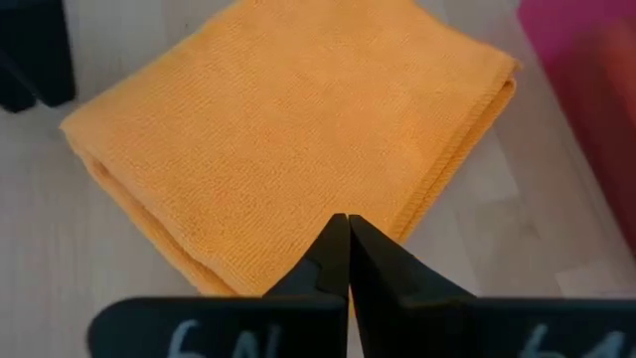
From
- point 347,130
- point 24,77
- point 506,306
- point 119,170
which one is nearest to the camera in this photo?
point 506,306

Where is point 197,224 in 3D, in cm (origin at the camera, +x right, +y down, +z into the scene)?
(-5.7, 2.1, 14.9)

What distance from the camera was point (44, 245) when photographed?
151 millimetres

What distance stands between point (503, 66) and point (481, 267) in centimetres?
12.0

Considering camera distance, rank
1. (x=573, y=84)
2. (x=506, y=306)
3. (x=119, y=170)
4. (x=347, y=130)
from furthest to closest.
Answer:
1. (x=573, y=84)
2. (x=347, y=130)
3. (x=119, y=170)
4. (x=506, y=306)

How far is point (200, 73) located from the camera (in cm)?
17.2

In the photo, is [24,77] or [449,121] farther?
[449,121]

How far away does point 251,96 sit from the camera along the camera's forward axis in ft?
0.571

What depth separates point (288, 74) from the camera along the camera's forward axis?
0.181 metres

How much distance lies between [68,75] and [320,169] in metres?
0.118

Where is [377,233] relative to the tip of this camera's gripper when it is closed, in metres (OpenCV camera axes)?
(0.005, -0.004, -0.019)

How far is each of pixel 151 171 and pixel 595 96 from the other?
0.838ft

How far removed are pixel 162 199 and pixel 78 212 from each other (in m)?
0.046

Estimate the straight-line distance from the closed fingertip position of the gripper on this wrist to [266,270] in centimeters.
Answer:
5.7

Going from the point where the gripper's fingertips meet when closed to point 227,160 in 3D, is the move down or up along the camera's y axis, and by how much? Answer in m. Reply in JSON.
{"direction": "up", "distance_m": 0.028}

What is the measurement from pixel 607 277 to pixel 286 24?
242 millimetres

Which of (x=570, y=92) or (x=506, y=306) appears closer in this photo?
(x=506, y=306)

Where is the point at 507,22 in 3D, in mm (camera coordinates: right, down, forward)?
(139, -116, 238)

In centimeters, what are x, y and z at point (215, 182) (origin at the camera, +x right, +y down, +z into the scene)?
(-5.1, 0.2, 15.8)

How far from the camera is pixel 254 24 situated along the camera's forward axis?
0.187 metres

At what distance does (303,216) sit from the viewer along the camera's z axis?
159 millimetres

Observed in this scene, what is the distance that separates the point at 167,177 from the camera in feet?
0.505

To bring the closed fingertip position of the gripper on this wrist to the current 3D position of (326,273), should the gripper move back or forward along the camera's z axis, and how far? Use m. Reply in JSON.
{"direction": "back", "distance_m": 0.042}

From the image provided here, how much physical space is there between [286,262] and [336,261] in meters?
0.082

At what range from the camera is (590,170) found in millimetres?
208

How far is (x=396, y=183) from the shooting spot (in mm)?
171

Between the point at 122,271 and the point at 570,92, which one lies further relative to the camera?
the point at 570,92
